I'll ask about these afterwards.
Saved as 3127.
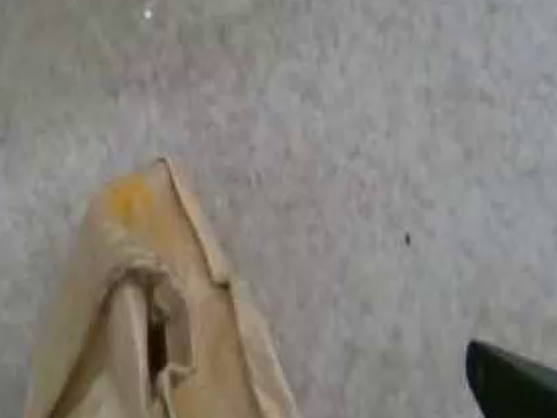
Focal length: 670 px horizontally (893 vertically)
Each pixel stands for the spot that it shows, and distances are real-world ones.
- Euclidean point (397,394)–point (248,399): 2 inches.
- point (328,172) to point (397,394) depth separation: 1 inch.
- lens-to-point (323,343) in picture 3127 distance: 7 inches.
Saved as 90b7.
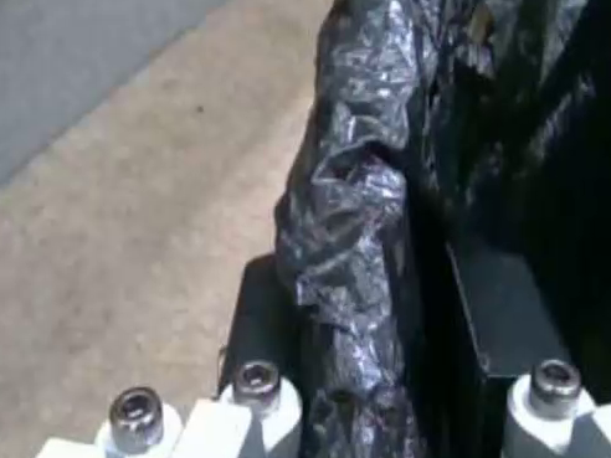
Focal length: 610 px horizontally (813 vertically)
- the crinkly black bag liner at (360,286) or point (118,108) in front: The crinkly black bag liner at (360,286).
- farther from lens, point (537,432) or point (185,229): Point (185,229).
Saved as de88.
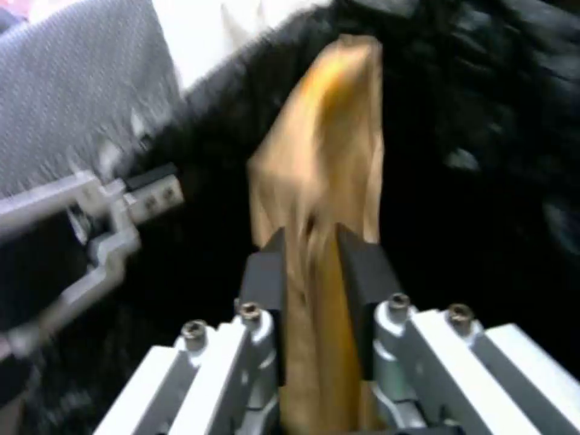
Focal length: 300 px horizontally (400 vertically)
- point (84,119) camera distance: 15 inches.
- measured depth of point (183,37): 16 inches.
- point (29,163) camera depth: 14 inches.
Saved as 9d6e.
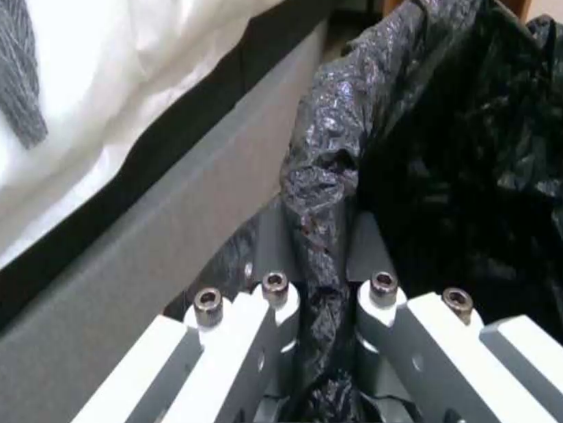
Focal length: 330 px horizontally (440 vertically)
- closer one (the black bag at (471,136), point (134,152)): The black bag at (471,136).
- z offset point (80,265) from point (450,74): 9 inches.
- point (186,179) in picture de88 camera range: 8 inches.
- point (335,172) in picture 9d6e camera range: 5 inches.
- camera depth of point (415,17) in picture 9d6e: 6 inches.
